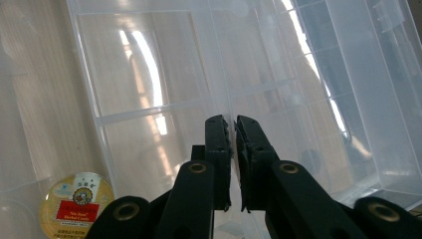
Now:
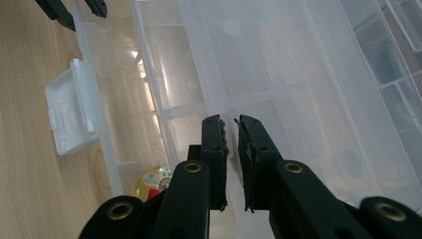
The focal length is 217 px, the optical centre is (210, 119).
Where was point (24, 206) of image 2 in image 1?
out of view
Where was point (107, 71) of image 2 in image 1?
[22, 67]
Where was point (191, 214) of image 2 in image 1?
on the gripper
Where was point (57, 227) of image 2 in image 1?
out of view
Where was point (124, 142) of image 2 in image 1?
[43, 149]
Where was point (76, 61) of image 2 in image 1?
out of view
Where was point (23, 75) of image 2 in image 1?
out of view
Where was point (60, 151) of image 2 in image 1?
out of view
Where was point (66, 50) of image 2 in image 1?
out of view
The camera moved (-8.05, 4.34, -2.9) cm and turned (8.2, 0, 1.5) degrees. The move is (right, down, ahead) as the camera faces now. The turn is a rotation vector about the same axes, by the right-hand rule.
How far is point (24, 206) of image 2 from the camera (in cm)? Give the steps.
In image 1: out of view, so can't triangulate
Estimated depth ≈ 20.8 cm
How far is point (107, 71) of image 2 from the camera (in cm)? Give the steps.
In image 1: (22, 67)
Lens distortion: small
Corrected for the turn = (22, 67) rotated by (-8.2, 0, -1.5) degrees = (25, 104)
Shift in x = 25 - 107 = -82 px
Pixels from centre = 25 - 210 = -185 px
Depth = (focal length * move right - pixels from centre * move ahead) / shift = (217 * (-8.05) - (-185) * (-2.9)) / (-82) = (-1746.85 - 536.5) / (-82) = -2283.35 / (-82) = 27.8 cm
